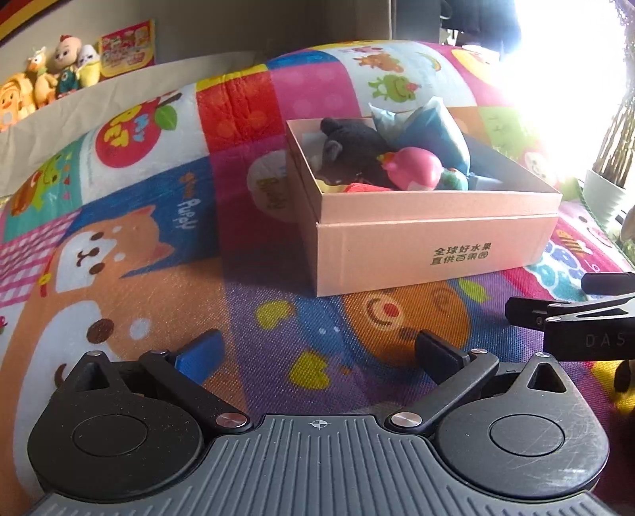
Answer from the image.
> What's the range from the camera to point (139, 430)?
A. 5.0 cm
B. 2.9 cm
A
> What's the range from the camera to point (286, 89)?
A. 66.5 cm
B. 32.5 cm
B
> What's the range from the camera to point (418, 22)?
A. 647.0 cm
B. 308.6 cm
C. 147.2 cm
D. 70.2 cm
D
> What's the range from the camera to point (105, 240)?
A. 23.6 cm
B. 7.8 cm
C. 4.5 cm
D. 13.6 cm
A
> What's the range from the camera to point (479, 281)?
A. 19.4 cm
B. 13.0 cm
A
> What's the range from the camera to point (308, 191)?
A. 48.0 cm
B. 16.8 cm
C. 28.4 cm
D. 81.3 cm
B
